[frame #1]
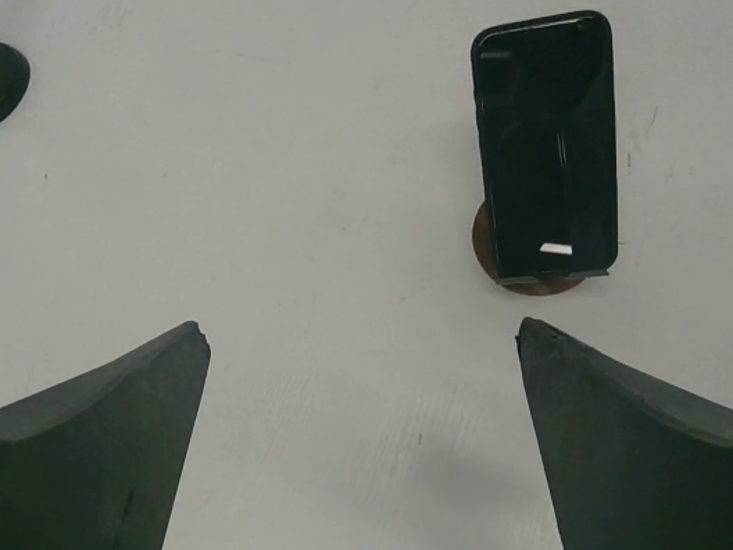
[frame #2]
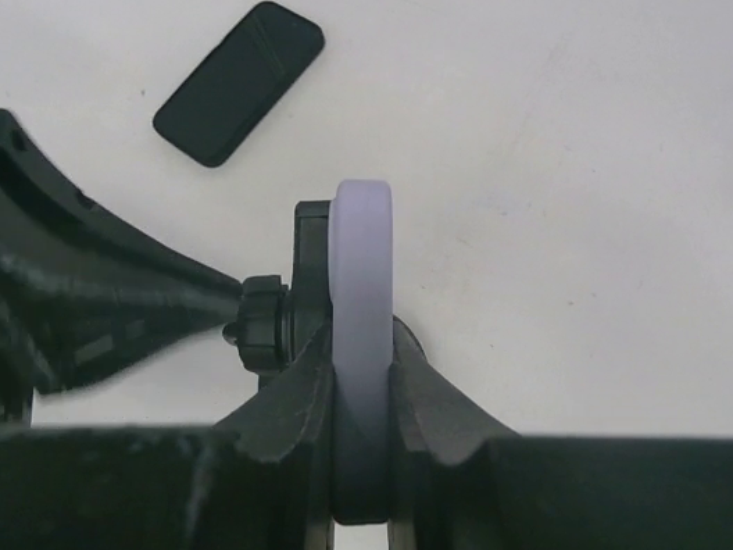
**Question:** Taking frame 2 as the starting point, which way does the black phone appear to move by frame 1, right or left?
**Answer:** right

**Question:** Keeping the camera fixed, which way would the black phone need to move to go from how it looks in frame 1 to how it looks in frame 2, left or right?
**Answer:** left

